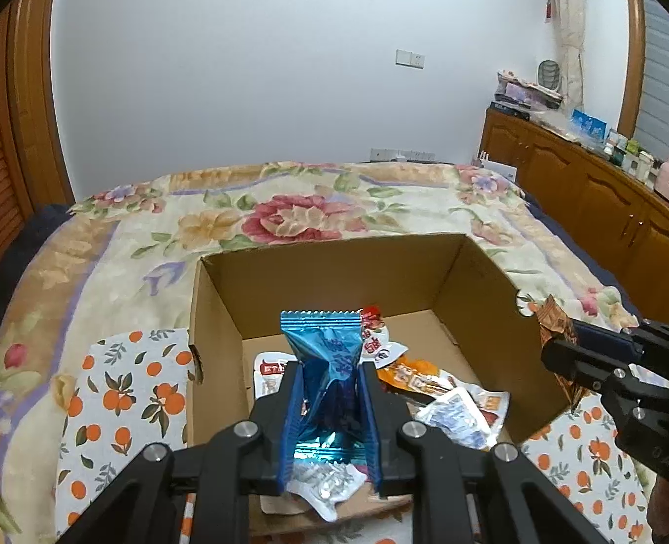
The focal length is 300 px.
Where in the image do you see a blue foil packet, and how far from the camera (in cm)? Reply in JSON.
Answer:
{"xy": [328, 361], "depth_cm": 11.7}

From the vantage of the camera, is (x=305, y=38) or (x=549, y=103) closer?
(x=305, y=38)

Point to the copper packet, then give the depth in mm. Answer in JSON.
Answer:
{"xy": [555, 323], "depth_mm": 133}

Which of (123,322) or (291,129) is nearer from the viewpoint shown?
(123,322)

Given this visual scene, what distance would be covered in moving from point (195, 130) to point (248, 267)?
1.45 meters

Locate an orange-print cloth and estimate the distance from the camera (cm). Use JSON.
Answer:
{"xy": [134, 386], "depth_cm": 28.1}

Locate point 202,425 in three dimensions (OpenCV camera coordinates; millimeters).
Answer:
(-84, 96, 161)

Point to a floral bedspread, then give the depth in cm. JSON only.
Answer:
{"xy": [285, 218], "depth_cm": 66.0}

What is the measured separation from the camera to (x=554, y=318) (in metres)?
0.14

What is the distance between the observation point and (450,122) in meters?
1.64

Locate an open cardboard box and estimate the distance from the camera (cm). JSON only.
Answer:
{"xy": [483, 291], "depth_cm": 32.3}

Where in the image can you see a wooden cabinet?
[606, 212]

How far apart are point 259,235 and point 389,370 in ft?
1.28

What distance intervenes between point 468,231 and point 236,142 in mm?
1304

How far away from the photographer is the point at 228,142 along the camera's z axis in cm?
145.6

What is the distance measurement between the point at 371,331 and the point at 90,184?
1.86 metres

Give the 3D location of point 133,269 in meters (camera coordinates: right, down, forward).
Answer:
(-0.375, -0.012, 0.478)

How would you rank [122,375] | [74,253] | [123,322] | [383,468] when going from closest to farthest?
[383,468] → [122,375] → [123,322] → [74,253]

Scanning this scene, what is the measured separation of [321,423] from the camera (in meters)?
0.11

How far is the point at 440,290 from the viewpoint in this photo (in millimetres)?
398

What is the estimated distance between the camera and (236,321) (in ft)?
1.09

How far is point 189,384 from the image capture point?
0.17 metres

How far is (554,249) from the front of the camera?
2.183 ft
